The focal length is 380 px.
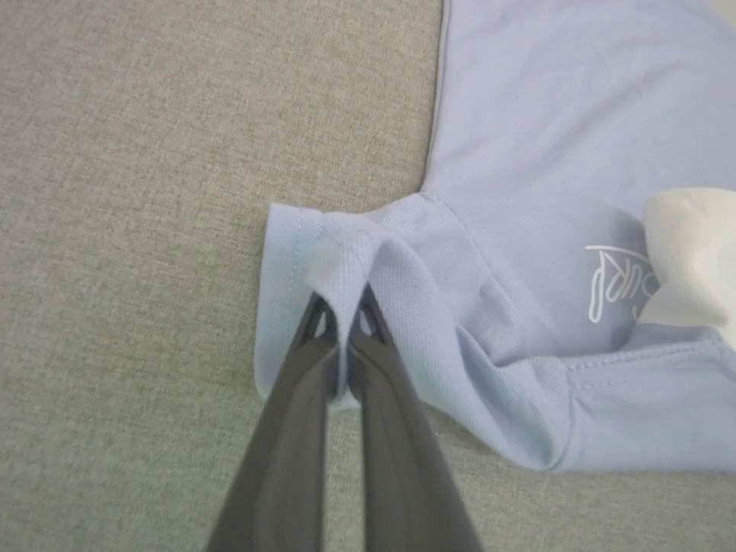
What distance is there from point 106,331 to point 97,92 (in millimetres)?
95

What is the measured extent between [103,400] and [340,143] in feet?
0.432

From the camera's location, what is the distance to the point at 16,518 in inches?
3.97

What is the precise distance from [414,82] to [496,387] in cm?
14.5

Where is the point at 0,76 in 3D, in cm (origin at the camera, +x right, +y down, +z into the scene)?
(-14.1, -7.7, 12.4)

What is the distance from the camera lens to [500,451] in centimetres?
14.6

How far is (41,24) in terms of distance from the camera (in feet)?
0.442

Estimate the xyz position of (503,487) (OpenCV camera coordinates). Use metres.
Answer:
(0.051, 0.080, 0.151)

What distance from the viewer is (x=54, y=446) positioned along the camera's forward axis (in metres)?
0.107

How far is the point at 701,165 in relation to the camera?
0.784ft

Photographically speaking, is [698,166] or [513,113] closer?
[513,113]

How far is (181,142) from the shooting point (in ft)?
0.458

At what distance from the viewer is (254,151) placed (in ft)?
0.487

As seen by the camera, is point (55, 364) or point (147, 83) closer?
point (55, 364)

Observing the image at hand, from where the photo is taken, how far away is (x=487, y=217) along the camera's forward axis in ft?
0.575

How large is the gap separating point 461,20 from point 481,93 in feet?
0.180

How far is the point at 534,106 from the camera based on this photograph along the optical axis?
20.7 centimetres

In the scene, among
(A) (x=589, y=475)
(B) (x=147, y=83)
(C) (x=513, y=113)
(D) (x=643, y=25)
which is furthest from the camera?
(D) (x=643, y=25)

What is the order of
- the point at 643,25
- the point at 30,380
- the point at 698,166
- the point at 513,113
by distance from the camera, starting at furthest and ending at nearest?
the point at 643,25 > the point at 698,166 > the point at 513,113 > the point at 30,380

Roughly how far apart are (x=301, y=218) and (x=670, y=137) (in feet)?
0.769

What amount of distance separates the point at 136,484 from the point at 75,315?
0.058 metres

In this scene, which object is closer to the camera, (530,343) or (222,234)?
(222,234)

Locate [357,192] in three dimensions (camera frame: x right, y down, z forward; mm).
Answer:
(-5, -35, 158)
